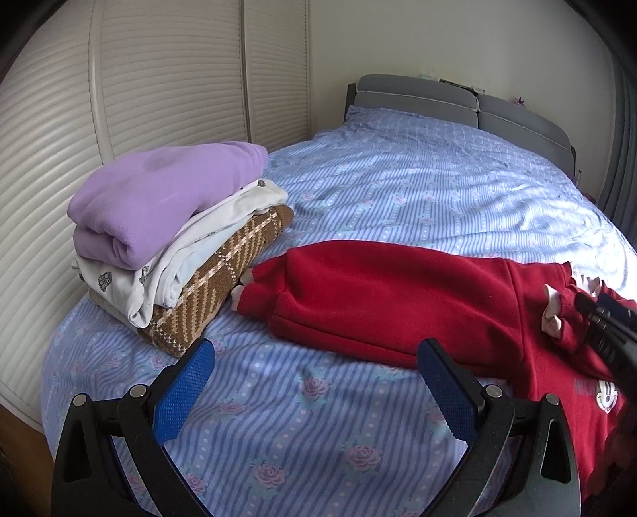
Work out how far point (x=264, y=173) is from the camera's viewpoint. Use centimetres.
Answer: 52.3 centimetres.
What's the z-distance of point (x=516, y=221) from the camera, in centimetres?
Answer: 33.7 centimetres.
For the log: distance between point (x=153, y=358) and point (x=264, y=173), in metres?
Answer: 0.456 metres.
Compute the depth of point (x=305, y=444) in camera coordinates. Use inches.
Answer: 5.3 inches.
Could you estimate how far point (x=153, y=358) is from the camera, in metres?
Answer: 0.194 metres.
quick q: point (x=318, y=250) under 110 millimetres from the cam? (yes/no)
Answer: No.
